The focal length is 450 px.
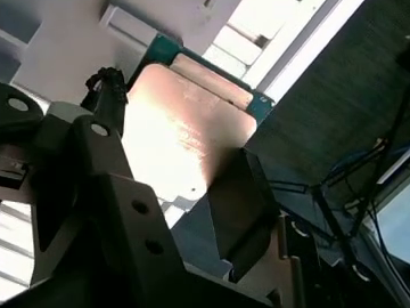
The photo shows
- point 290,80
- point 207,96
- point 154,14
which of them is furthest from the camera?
point 290,80

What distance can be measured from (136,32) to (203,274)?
23.7 centimetres

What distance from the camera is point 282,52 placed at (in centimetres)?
33.7

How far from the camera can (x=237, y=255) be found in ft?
0.451

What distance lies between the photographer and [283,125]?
133.0 cm

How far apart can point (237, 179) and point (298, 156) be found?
50.14 inches

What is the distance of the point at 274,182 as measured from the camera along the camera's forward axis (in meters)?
1.336

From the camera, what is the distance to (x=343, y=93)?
129.7 cm

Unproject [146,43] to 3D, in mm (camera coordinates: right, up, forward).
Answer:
(-40, 74, 303)

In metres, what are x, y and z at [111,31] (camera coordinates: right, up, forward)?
(-0.062, 0.081, 0.295)

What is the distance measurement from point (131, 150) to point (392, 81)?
1.275 metres

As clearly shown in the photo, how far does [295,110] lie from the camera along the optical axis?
4.286 ft

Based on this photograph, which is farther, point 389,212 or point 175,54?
point 389,212

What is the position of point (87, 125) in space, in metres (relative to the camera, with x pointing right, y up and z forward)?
(-0.029, 0.007, 0.109)

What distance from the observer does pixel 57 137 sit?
0.355 ft

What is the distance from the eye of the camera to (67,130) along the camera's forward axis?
4.43 inches

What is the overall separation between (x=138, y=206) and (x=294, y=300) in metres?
0.037

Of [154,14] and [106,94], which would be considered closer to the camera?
[106,94]

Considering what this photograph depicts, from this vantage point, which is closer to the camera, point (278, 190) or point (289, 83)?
point (289, 83)

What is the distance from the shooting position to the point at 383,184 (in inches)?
52.03

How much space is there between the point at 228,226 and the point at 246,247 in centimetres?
1.3

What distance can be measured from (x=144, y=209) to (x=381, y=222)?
4.641ft

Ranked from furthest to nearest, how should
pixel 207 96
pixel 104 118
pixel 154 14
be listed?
pixel 154 14 → pixel 207 96 → pixel 104 118
